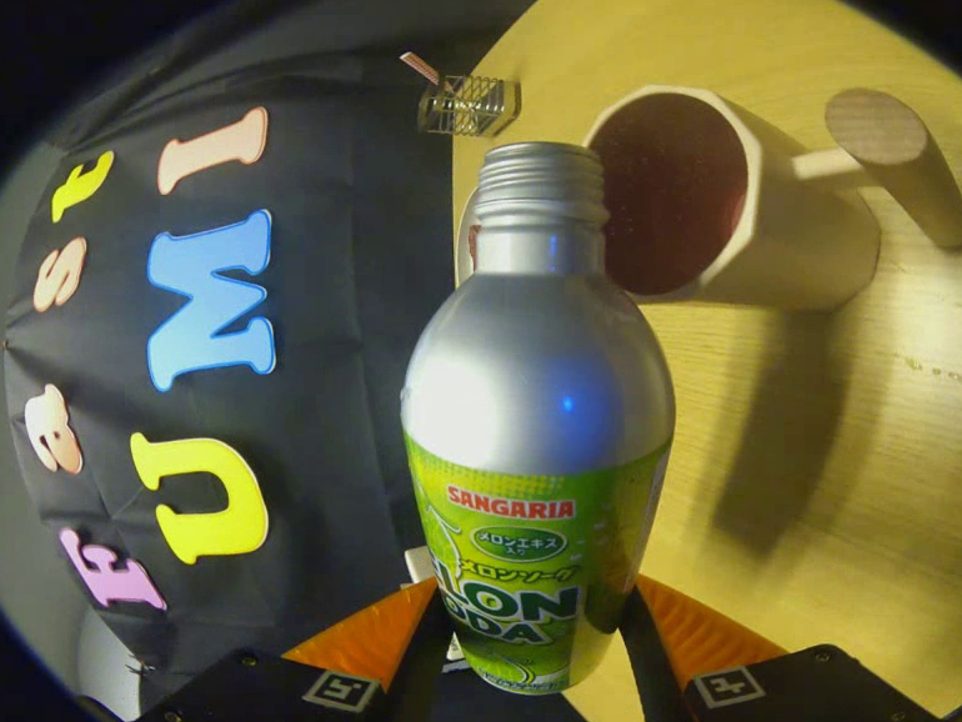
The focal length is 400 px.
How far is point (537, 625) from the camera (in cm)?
9.6
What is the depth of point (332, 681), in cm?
6.1
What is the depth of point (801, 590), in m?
0.151
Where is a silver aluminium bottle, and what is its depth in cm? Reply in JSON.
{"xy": [539, 390], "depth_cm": 7.0}
